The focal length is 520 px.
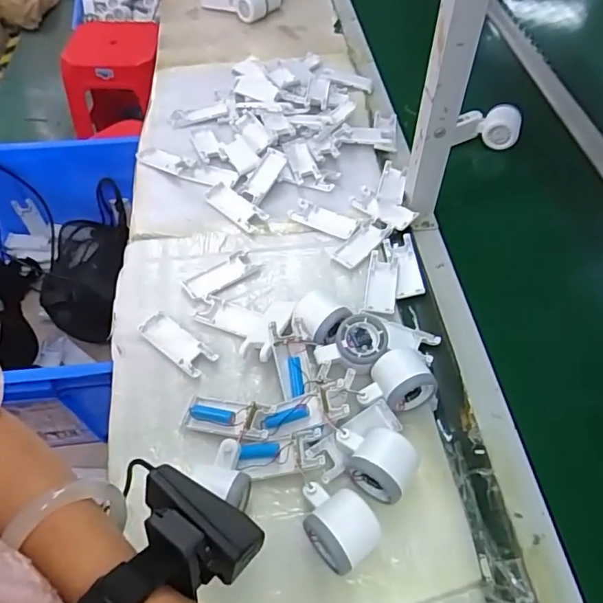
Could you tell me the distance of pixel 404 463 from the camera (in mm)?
499

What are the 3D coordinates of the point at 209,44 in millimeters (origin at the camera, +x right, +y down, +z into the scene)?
(-194, -541, 1091)

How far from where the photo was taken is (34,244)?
1.092 meters

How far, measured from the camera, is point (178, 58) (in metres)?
1.083

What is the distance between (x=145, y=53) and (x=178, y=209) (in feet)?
3.586

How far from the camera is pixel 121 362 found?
0.625 meters

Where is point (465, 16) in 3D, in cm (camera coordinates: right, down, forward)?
(18.4, -32.0, 58.3)

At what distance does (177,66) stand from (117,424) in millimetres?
769

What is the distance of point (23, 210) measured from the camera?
1.051 m

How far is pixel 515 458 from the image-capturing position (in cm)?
56.0

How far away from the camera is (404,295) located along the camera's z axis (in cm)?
68.5

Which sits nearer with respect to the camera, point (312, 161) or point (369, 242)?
point (369, 242)

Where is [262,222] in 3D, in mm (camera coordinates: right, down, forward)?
(-58, -117, 764)

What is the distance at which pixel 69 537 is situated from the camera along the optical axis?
0.276 metres

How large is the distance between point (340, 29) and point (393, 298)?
0.771 metres

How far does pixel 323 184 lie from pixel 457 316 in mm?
300

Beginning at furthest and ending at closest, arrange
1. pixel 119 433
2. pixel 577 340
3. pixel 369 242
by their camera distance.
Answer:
1. pixel 577 340
2. pixel 369 242
3. pixel 119 433

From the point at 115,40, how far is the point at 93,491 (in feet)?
5.634

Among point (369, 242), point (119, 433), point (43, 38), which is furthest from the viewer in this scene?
point (43, 38)

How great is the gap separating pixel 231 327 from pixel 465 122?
56.1 cm

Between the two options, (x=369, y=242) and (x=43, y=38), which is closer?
(x=369, y=242)

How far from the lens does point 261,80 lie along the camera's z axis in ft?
3.192

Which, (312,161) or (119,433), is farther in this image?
(312,161)
